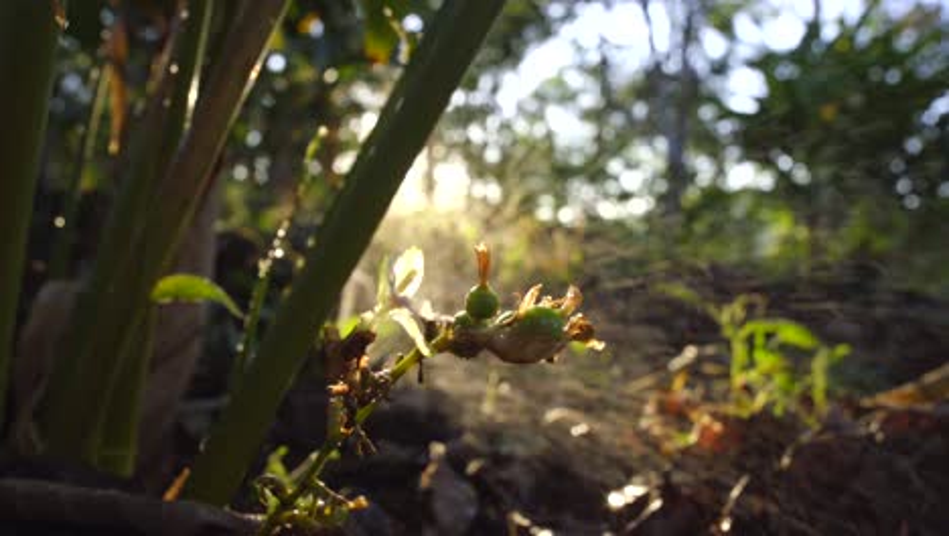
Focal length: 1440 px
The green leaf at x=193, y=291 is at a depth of 23 in.
